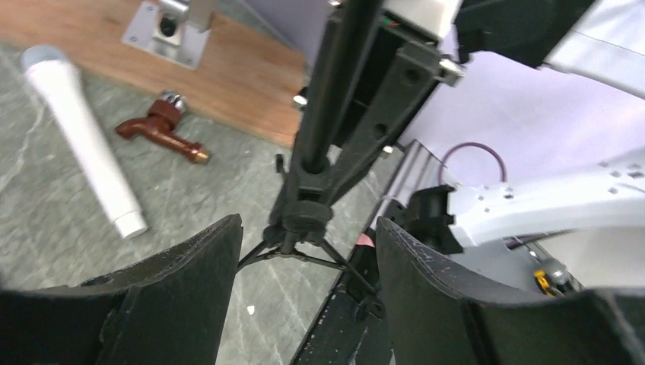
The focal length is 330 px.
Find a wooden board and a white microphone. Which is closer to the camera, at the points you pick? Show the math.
Wooden board: pixel (243, 85), depth ≈ 51.5 cm
White microphone: pixel (52, 74), depth ≈ 34.6 cm
Compare the depths: 34.6 < 51.5
Answer: white microphone
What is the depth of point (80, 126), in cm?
34.6
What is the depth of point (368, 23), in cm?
8.9
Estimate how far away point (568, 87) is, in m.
0.520
